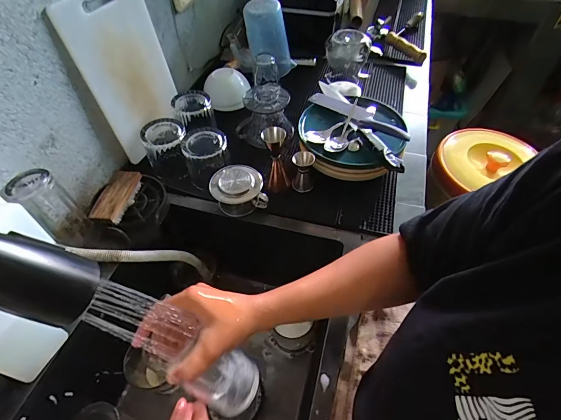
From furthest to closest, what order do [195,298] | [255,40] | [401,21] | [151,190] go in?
[401,21]
[255,40]
[151,190]
[195,298]

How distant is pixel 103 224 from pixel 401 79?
830 mm

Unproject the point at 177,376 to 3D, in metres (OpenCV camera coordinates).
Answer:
(-0.098, 0.159, 0.324)

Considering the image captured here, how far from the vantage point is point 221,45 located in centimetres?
105.8

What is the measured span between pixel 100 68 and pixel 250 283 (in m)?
0.514

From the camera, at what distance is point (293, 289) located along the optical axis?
371mm

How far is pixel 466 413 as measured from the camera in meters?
0.212

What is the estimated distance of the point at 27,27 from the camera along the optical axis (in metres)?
0.466

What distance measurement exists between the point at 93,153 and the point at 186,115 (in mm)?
188

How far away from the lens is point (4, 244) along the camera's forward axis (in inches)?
8.58

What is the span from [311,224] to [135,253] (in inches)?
11.86

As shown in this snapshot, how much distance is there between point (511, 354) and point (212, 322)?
252mm

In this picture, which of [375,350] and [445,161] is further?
[445,161]

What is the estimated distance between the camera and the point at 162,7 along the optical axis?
2.395 ft

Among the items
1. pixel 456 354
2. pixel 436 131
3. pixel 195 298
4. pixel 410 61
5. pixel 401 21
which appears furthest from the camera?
pixel 436 131

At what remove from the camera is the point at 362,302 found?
381mm

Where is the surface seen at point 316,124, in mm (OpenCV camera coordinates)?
(73, -171, 664)

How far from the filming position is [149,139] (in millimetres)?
640

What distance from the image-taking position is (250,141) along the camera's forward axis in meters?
0.759

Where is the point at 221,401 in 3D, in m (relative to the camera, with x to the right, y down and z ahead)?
(-0.069, 0.227, 0.403)

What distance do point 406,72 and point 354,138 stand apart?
1.511ft

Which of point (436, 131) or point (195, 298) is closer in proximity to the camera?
point (195, 298)

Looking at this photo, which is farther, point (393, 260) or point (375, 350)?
point (375, 350)
